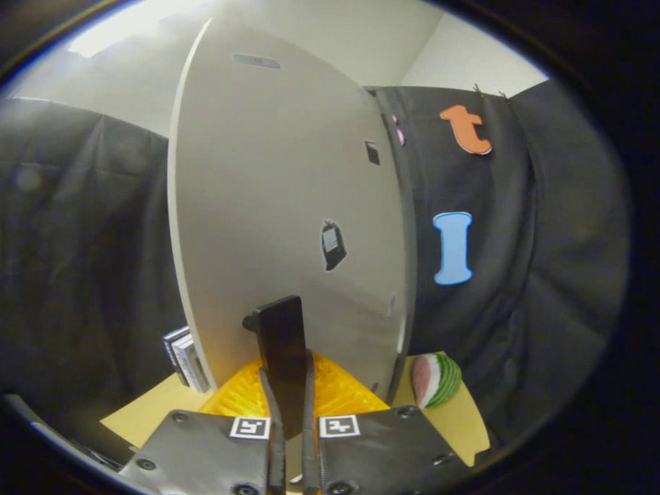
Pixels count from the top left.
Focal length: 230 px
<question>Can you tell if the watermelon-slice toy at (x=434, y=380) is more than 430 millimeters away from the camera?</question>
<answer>yes</answer>
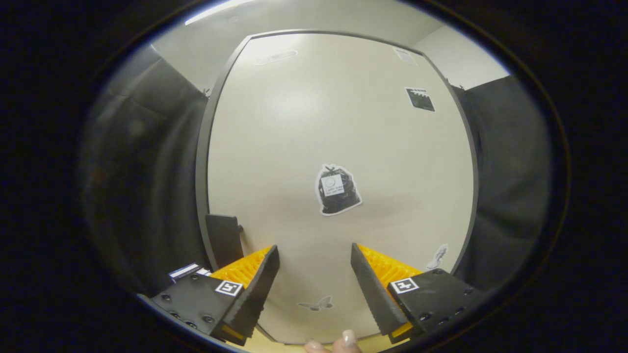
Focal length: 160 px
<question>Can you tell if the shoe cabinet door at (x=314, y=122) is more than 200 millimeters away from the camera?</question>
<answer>no</answer>
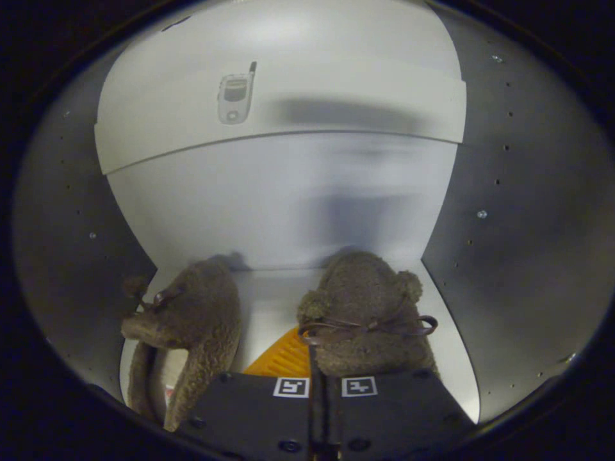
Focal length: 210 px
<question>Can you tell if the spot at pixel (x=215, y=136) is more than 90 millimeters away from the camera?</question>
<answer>yes</answer>
